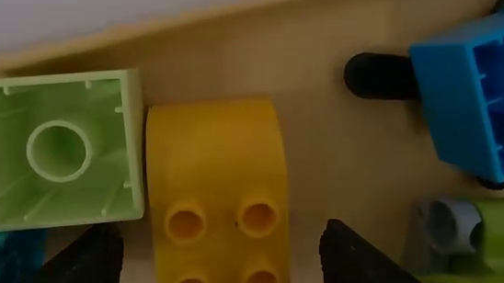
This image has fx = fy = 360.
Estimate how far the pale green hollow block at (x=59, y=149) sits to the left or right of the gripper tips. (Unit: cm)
left by 3.6 cm
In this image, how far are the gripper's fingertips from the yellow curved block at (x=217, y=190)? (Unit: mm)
around 20 mm
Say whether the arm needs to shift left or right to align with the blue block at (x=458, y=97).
right
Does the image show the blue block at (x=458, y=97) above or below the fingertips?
above
